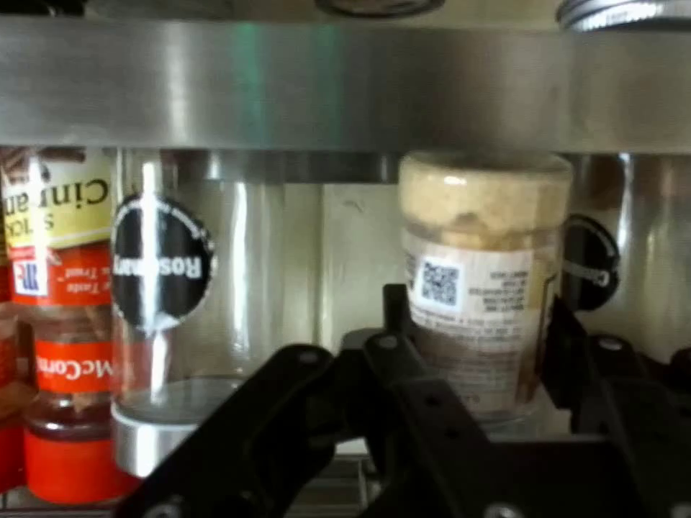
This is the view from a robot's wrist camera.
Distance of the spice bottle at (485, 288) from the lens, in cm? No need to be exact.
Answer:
I'd say 12 cm.
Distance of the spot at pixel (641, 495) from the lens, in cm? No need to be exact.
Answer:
I'd say 7 cm.
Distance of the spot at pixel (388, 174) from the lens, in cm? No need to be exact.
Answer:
I'd say 19 cm.
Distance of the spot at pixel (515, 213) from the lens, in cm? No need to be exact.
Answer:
I'd say 12 cm.
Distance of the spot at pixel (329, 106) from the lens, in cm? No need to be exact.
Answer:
I'd say 10 cm.
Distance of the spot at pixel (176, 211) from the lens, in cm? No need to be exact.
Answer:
I'd say 12 cm.
